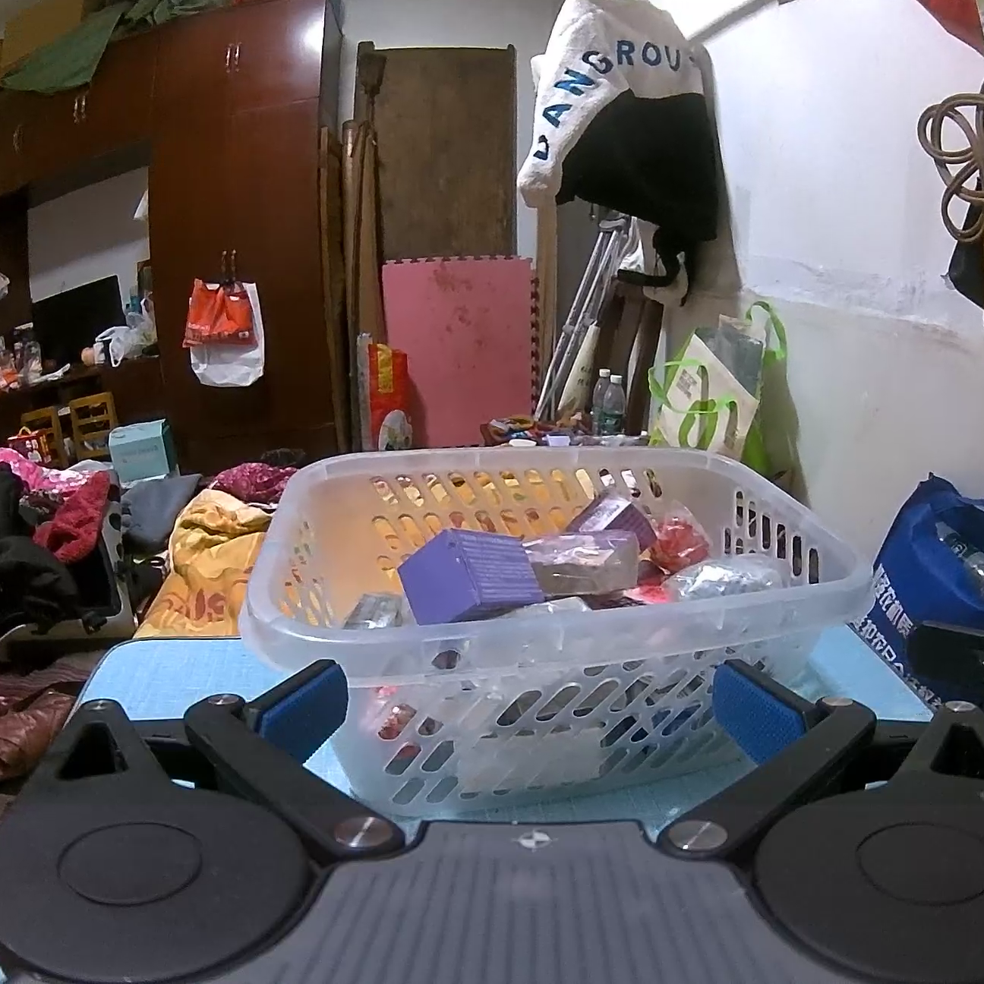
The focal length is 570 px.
### Which way, right or left, is the correct direction to pan the camera to centre the blue bag at 962,559?
A. left B. right
B.

### Is the blue bag at 962,559 less or more of a hazard to an arm working on the left side of the view than to one on the right?
A. less B. more
A.

